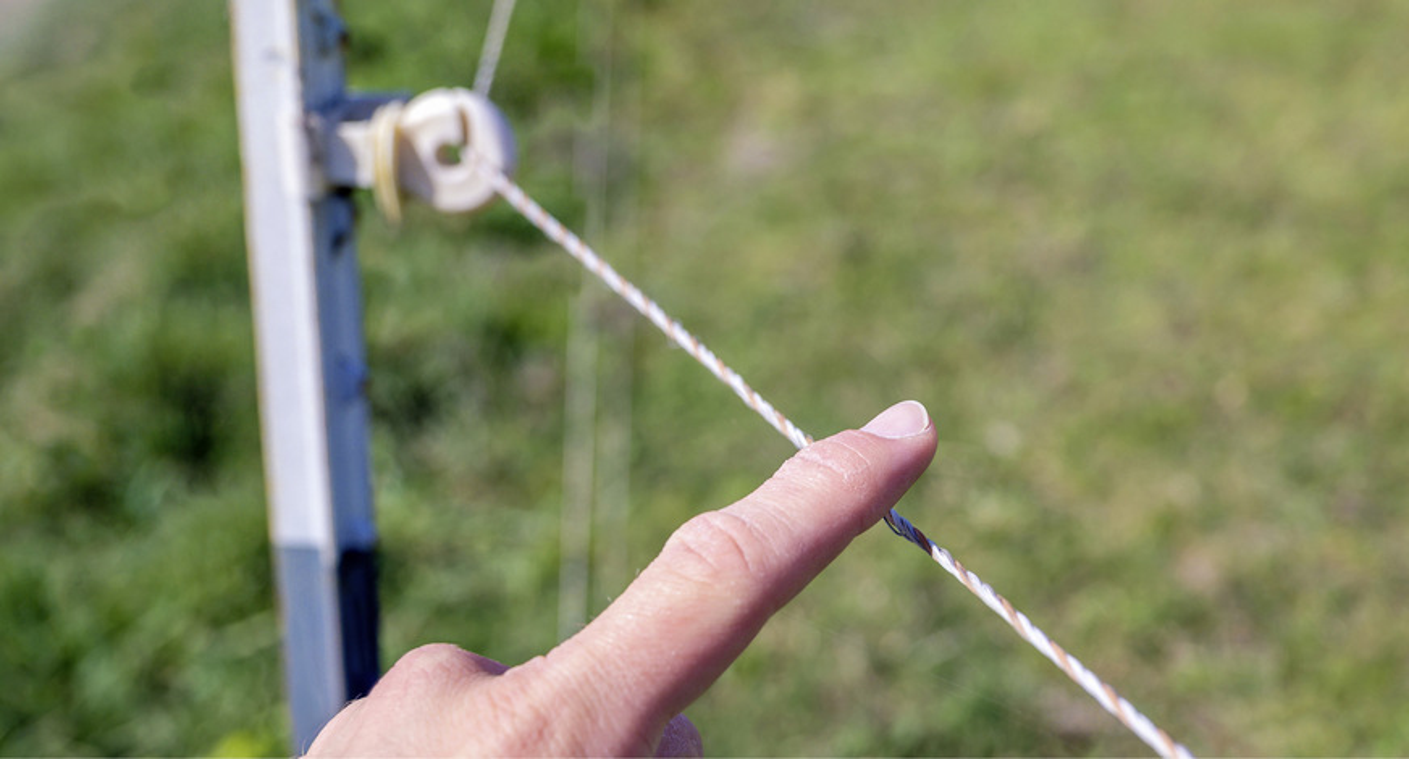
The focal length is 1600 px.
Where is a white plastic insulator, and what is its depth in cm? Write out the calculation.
Pixel: (451, 147)
Opposite edges: (445, 210), (458, 88)
Size in pixels = √((458 − 445)² + (210 − 88)²) = 123 px
Physical size ≈ 4.0 cm
Distance from the camera = focal length × physical size ÷ size in pixels = 1600 × 4.0 ÷ 123 = 52.0 cm
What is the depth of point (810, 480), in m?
0.330
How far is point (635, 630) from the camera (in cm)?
30.7
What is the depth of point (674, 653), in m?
0.306
